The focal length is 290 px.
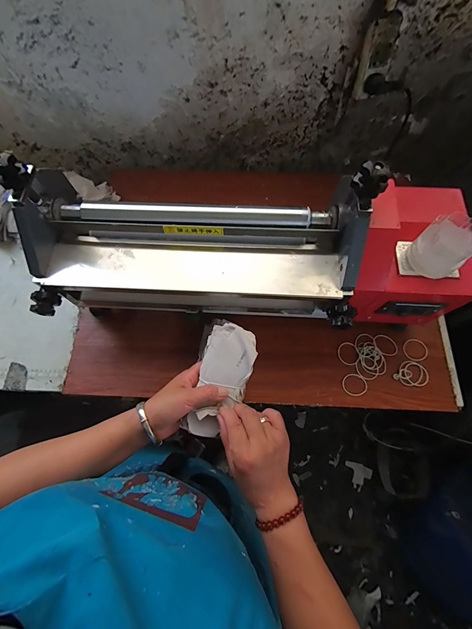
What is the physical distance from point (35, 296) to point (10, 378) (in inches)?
10.49

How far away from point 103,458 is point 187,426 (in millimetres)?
108

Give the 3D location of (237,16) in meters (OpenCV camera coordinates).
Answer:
(0.003, -0.586, 0.567)

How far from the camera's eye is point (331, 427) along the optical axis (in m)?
1.246

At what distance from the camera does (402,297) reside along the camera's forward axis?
19.50 inches

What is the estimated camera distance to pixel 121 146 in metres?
0.845

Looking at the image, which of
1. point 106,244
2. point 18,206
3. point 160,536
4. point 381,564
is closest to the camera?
point 160,536

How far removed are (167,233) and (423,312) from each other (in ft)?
1.559

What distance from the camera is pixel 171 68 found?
25.63 inches

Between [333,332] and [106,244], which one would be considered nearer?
[106,244]

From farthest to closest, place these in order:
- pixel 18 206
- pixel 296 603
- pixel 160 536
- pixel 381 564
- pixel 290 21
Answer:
pixel 381 564
pixel 290 21
pixel 18 206
pixel 296 603
pixel 160 536

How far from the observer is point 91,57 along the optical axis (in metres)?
0.631

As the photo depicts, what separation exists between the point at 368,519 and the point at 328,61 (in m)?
1.465

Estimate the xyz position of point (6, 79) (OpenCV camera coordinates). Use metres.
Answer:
(-0.544, -0.557, 0.670)

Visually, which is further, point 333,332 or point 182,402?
point 333,332

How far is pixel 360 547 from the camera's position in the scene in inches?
43.48

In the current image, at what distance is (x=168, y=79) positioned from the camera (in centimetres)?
67.4

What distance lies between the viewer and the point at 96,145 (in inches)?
33.17

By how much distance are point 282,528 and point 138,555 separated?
201mm

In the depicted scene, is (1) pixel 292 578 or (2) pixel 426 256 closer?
(1) pixel 292 578

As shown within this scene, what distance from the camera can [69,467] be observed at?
34.4cm

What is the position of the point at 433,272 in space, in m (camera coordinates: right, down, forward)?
(0.312, -0.068, 0.465)

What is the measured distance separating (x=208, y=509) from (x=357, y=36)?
0.889 m
